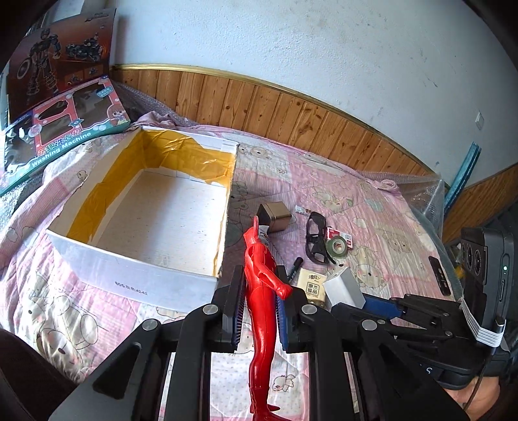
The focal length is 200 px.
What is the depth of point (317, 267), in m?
0.376
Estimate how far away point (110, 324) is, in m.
0.191
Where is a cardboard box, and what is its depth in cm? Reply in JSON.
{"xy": [141, 233], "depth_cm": 31.1}
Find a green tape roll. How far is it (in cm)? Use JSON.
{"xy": [335, 246], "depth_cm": 43.6}
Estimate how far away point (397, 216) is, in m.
0.674
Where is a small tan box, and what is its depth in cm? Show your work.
Pixel: (274, 215)
Edge pixels: (272, 202), (276, 231)
Span in the image = √((276 − 272)² + (231 − 202)²) = 29 px
Actual span ≈ 5.9 cm
Depth = focal length × actual span ÷ span in the image = 200 × 5.9 ÷ 29 = 40.7 cm
